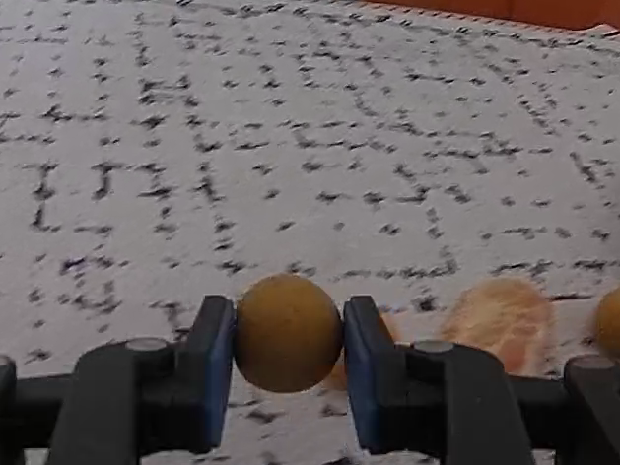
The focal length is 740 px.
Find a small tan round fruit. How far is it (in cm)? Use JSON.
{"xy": [286, 319], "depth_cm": 13.3}
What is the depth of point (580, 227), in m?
0.320
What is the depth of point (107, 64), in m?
0.370
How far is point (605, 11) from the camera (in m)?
0.857
